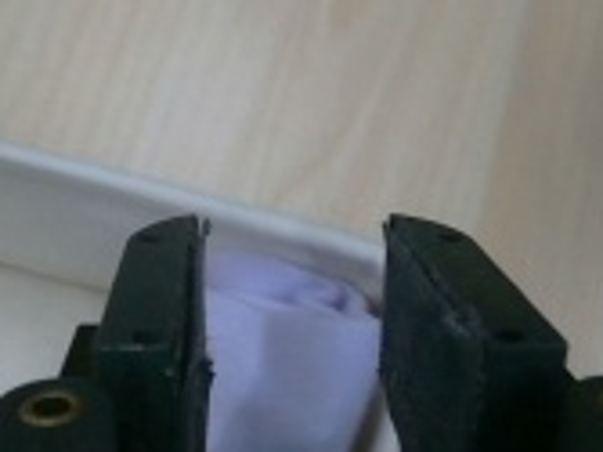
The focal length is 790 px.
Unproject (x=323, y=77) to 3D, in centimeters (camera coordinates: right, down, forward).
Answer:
(0.7, -5.3, 28.5)

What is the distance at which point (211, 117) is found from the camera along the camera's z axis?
10.91 inches

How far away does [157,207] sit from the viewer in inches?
6.34

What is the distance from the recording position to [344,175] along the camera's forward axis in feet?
0.892

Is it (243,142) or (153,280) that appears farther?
(243,142)

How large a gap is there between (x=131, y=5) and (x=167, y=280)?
0.230m

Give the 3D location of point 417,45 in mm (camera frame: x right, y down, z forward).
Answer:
(42, -66, 291)

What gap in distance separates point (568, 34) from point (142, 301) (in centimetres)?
25.3

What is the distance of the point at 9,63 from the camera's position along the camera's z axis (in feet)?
0.927

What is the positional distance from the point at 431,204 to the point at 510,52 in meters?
0.068

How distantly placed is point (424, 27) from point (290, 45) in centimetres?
5.0

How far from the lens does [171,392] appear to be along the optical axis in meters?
0.073

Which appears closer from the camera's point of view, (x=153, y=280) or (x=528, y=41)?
(x=153, y=280)

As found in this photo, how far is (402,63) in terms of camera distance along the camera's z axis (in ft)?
0.945

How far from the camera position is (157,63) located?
0.932 ft

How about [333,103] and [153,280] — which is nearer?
[153,280]

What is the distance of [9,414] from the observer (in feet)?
0.220
